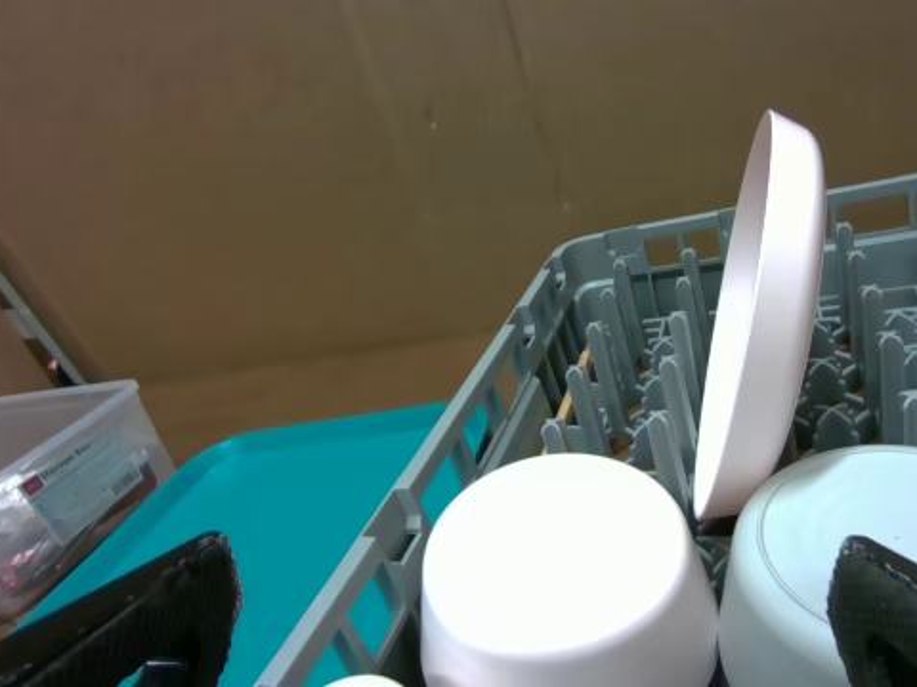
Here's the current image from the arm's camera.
Right now, the white plate at (772, 268) is 0.147 m from the gripper tips.
